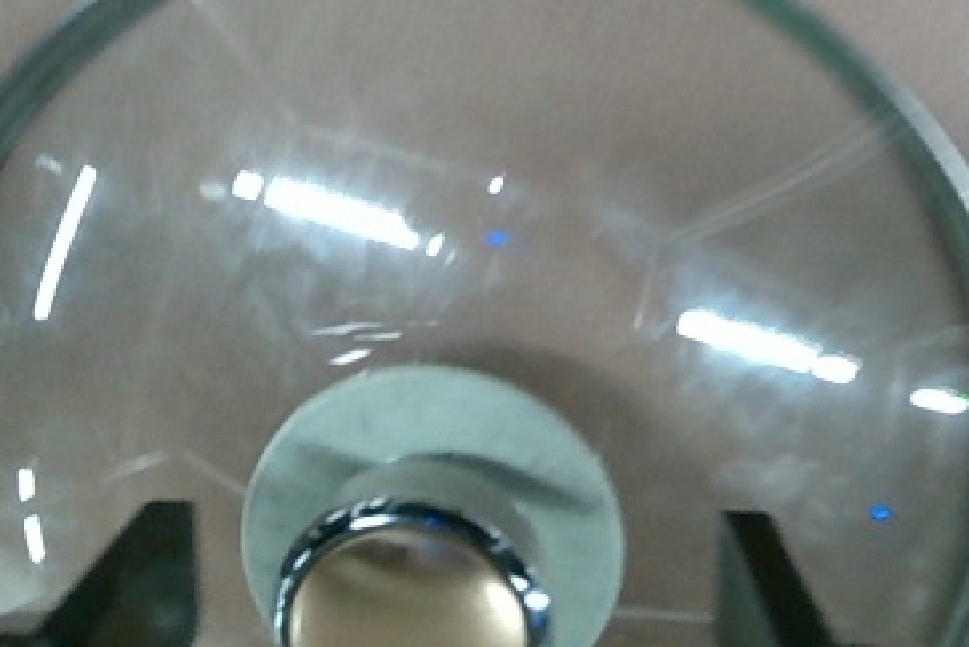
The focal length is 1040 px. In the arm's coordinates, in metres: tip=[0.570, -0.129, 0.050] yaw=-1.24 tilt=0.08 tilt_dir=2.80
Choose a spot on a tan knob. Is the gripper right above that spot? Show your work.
Tan knob: pixel (416, 616)
Going straight down, the gripper lands at: (457, 577)
Gap right in the image ≈ -0.006 m
Gap up in the image ≈ -0.001 m
Image right, in the arm's axes = (cos(yaw), sin(yaw)) = (cos(-1.24), sin(-1.24)) = (0.325, -0.946)
Image up, in the arm's axes = (-sin(yaw), cos(yaw)) = (0.946, 0.325)
Move = gap right × image right + gap up × image up = -0.006 × (0.325, -0.946) + (-0.001) × (0.946, 0.325) = (-0.003, 0.005) m
Goal = tip + move = (0.570, -0.129) + (-0.003, 0.005) = (0.567, -0.124) m
Length of the move = √((-0.003)² + 0.005²) = 0.006 m
Lined up (within 0.02 m)? 0.006 < 0.02, so yes
